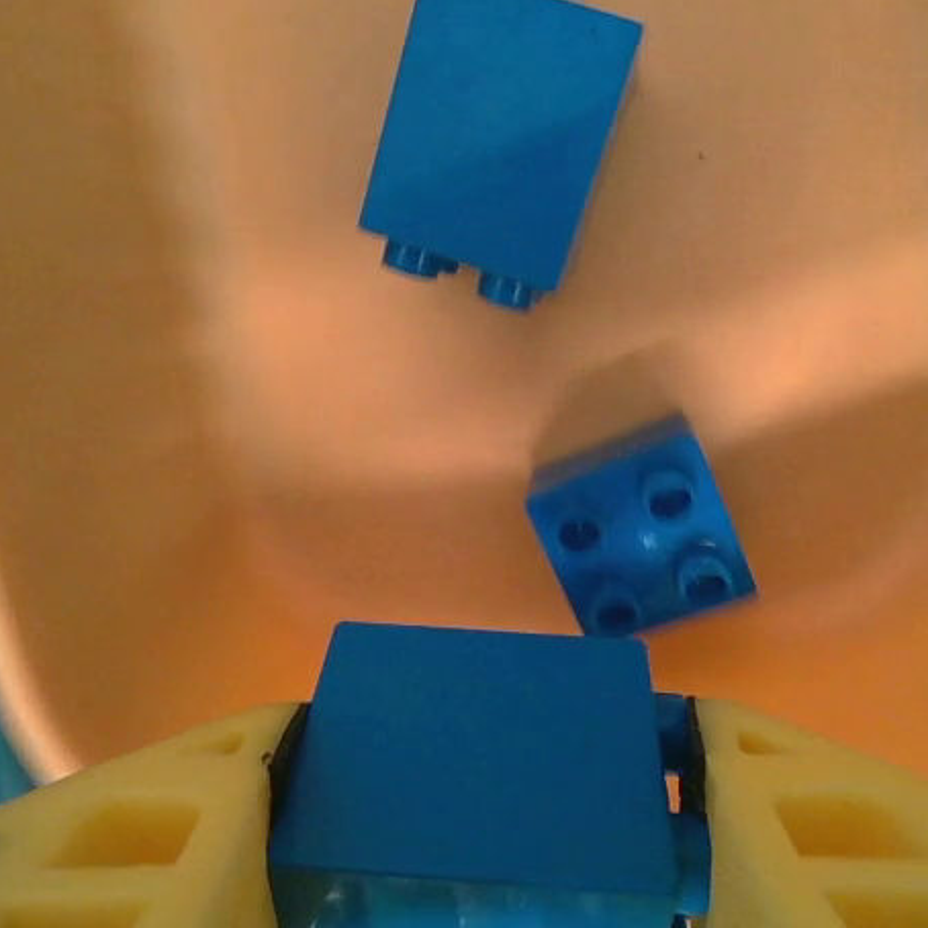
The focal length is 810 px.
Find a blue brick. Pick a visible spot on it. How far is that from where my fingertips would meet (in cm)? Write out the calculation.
Where the fingertips would meet: at (492, 749), depth ≈ 9.3 cm
Blue brick: at (512, 78), depth ≈ 11.2 cm
Ahead = object depth - fingertip depth = 11.2 - 9.3 = 1.9 cm
Right of the fingertips ≈ 0.3 cm
Down from the fingertips ≈ -8.7 cm
Straight-line distance = √(ahead² + right² + down²) = √(1.9² + 0.3² + (-8.7)²) = 8.9 cm
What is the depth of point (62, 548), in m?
0.120
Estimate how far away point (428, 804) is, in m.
0.078
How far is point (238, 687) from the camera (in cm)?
14.2
